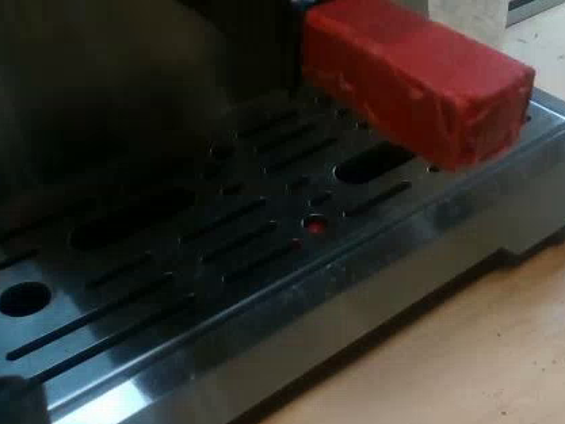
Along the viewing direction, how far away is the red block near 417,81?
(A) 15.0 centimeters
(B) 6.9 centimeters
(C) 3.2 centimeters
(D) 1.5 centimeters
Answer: (A)
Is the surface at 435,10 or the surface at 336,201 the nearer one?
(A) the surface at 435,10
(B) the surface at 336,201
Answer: (B)
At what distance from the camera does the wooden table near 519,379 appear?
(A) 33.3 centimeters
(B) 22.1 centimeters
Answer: (A)
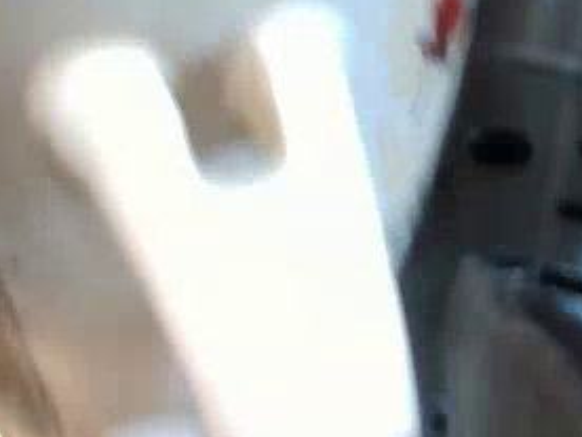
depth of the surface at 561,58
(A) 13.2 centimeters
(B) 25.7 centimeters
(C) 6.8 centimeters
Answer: (B)
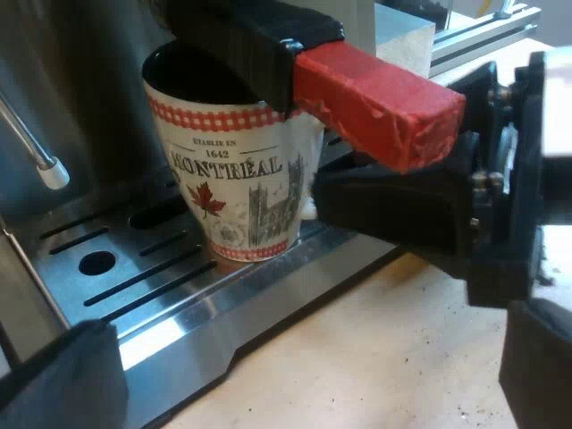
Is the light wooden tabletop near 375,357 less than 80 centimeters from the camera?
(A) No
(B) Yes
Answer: (B)
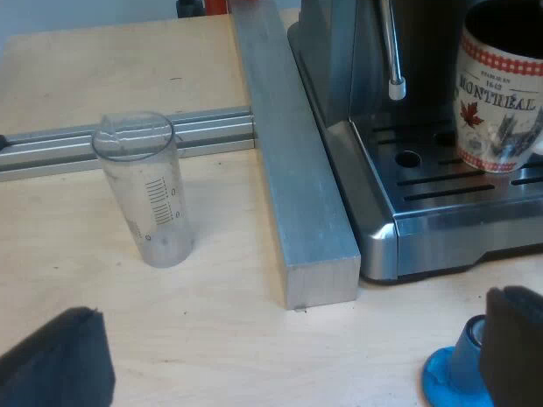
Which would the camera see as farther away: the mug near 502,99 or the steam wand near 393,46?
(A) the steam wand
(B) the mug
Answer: (A)
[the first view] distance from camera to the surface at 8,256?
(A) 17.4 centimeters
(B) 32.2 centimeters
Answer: (B)
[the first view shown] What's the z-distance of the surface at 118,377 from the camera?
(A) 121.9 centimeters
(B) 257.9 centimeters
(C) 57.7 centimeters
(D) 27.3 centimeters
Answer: (D)
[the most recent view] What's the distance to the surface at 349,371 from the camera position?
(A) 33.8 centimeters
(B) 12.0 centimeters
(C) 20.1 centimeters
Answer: (A)
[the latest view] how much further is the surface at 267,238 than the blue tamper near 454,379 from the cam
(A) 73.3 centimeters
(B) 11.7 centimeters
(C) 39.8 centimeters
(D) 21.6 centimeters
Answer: (B)
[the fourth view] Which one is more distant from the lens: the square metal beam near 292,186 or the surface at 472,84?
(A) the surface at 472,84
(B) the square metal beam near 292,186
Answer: (B)
